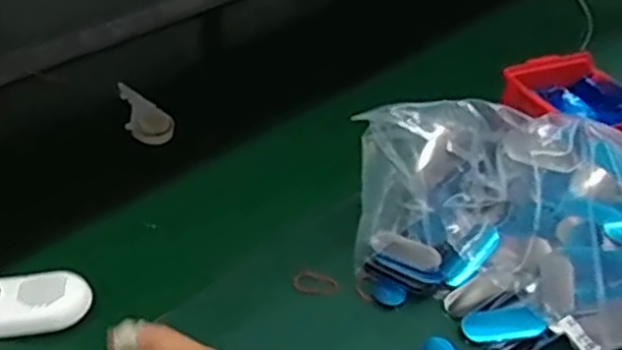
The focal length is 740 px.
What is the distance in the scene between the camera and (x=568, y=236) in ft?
2.015

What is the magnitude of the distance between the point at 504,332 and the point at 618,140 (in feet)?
0.589

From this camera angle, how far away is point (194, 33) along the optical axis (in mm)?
1801

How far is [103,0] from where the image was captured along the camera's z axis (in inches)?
108.33

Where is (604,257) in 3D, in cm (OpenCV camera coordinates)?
(21.8, 6.3, 60.1)

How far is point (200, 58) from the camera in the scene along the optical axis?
183.0 cm

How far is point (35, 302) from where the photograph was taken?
53.6 cm

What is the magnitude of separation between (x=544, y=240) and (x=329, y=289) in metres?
0.176

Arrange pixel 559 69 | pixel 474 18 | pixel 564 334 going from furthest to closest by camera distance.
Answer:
pixel 474 18 → pixel 559 69 → pixel 564 334

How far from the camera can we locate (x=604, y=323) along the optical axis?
58.0 cm

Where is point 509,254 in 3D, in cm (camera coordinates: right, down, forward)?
(15.2, 6.2, 60.9)

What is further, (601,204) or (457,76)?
(457,76)

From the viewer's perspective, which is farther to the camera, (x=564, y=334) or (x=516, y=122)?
(x=516, y=122)

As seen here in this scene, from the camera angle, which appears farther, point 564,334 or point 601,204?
point 601,204

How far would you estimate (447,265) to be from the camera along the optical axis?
62.4 cm

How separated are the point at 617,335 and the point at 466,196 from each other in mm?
146

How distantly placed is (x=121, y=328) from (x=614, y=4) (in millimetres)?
893

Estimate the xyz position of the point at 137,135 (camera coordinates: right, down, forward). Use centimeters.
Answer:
(-18.2, -4.2, 75.3)

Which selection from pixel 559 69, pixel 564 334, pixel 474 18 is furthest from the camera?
pixel 474 18

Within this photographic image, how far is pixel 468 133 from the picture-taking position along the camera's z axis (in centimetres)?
60.1

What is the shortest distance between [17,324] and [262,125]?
1.446 metres

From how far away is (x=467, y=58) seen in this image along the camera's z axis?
5.353 feet

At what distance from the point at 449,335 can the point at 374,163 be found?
5.93 inches
